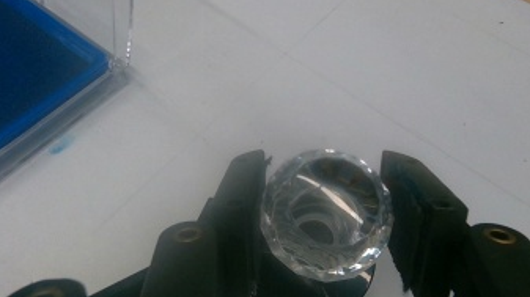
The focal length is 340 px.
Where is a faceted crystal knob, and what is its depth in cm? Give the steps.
Pixel: (326, 211)
Edge pixels: (327, 150), (327, 280)
Apparent size = 280 − 150 = 130 px
Actual size ≈ 3.3 cm
Depth = focal length × actual size ÷ apparent size = 340 × 3.3 ÷ 130 = 8.6 cm
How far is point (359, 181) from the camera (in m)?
0.090
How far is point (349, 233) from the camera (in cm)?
8.7
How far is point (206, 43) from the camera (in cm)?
19.9
